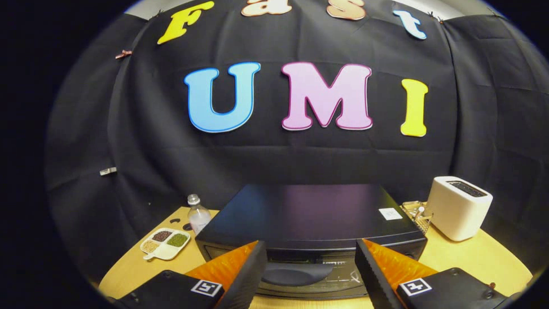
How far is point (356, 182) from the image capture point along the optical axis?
698 millimetres

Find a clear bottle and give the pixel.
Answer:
(198,214)

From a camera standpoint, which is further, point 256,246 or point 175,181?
point 175,181

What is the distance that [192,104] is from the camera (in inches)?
26.50

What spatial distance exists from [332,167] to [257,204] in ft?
1.50

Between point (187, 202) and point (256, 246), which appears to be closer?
point (256, 246)

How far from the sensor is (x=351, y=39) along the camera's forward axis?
601 millimetres

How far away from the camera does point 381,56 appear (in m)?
0.60

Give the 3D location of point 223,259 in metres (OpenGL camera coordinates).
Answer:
(-0.040, -0.081, -0.105)

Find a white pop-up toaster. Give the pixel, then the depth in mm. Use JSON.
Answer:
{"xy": [459, 206], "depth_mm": 282}

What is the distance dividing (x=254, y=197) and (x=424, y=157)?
2.641ft

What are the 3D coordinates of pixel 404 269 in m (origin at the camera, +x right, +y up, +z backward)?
(0.072, -0.077, -0.067)

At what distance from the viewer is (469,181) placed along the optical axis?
22.24 inches

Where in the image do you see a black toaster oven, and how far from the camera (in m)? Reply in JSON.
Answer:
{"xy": [311, 217], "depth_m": 0.261}

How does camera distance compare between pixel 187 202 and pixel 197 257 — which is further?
pixel 187 202

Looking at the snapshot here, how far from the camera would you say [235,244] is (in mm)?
210

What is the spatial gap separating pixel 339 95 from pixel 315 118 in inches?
5.71

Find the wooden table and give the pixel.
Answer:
(485, 257)

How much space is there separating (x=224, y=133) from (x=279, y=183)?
0.31 meters

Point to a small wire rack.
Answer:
(417,214)

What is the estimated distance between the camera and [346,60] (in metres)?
0.62

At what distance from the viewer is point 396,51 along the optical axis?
1.929 ft
